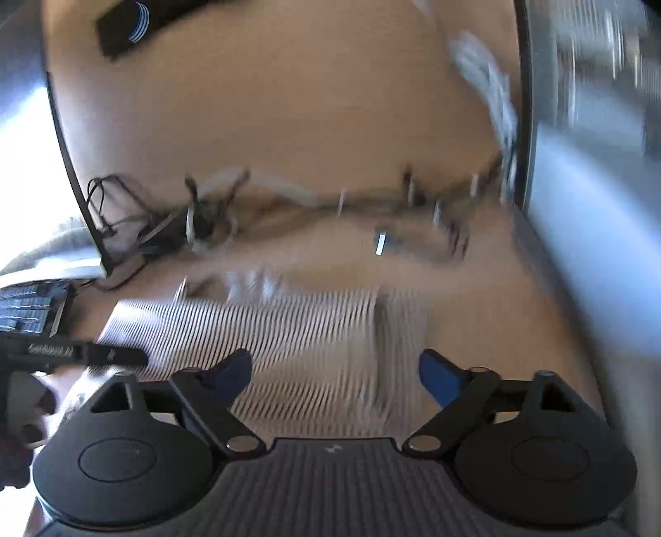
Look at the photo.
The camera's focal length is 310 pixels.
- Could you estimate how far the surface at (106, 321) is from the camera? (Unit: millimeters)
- Maybe 259 millimeters.
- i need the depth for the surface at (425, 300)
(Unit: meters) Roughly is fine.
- Looks like 0.20 meters.
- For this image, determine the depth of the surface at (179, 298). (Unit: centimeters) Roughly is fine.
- Depth: 26 centimeters.
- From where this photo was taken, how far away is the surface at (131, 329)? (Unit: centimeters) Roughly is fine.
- It's roughly 24 centimeters from the lens.
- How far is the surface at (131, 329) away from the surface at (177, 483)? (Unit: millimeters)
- It comes to 258 millimeters.
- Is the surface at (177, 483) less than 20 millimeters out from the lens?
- No
